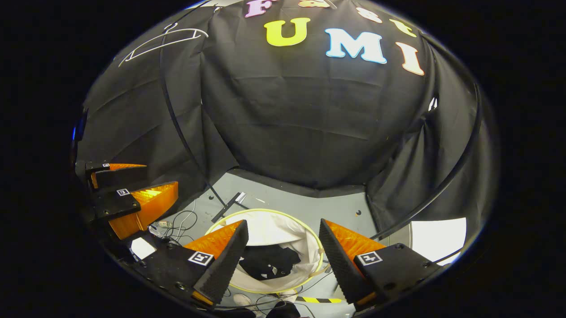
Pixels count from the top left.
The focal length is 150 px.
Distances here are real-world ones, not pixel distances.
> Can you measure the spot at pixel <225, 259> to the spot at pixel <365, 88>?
90.8 centimetres
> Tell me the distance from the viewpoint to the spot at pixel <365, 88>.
61.5 centimetres
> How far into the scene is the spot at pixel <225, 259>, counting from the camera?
7.0 centimetres
